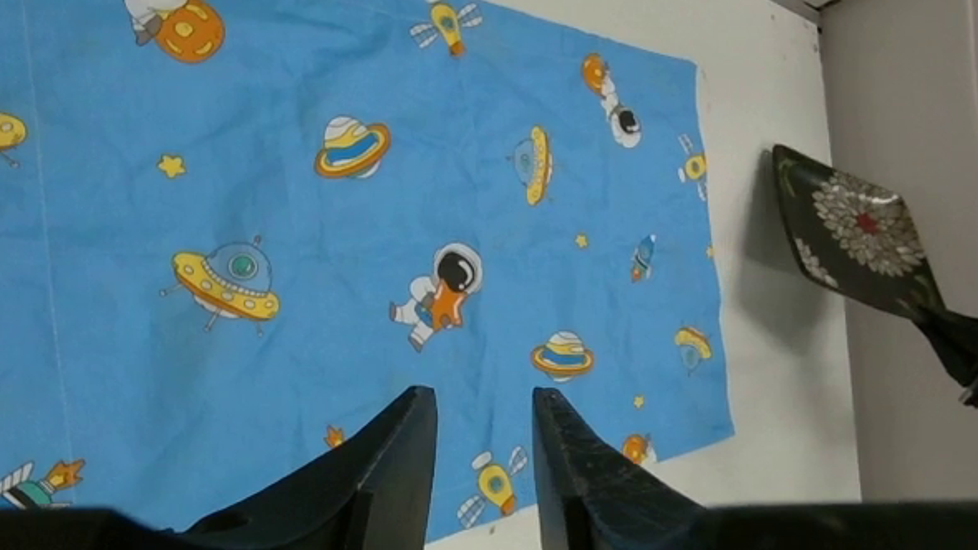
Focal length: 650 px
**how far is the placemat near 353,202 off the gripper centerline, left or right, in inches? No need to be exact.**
Around 3 in left.

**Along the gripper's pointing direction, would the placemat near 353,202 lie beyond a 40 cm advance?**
No.

